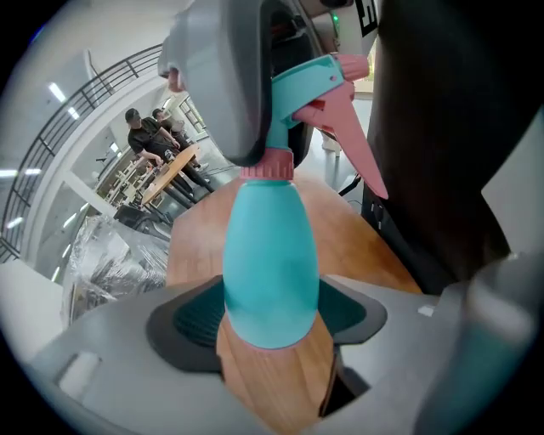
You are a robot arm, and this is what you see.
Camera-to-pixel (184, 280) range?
~0.307 m.
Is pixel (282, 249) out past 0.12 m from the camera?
No.
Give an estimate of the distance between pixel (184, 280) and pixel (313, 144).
~2.086 m.
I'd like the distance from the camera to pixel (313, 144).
~1.749 m.
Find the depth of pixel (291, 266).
~0.061 m.
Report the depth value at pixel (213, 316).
~0.061 m.
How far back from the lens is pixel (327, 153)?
~1.538 m.
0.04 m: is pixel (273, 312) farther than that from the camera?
Yes.
